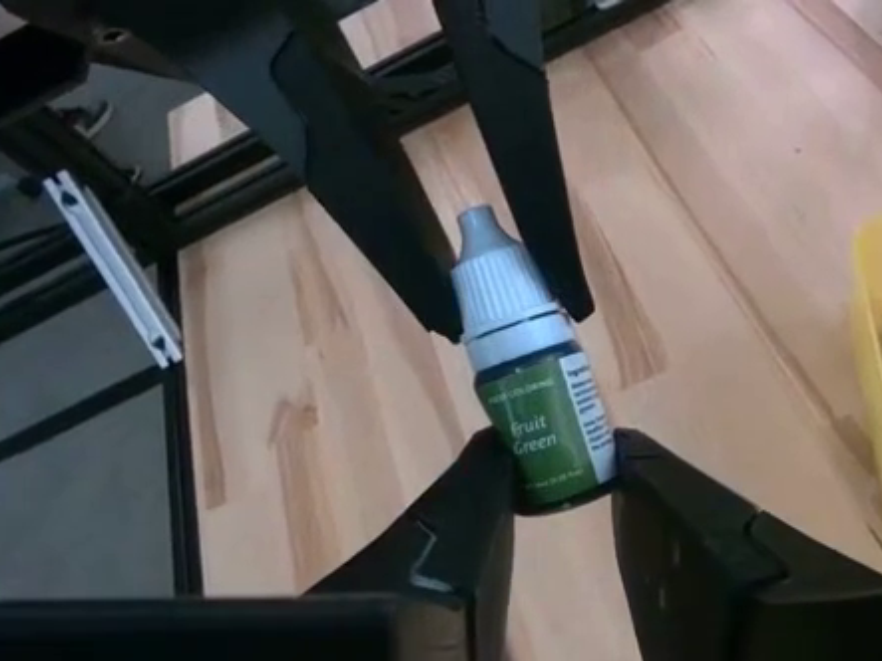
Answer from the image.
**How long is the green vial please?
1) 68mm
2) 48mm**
2

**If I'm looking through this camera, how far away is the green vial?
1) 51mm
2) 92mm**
2

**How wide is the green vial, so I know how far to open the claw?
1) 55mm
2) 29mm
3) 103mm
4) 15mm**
4

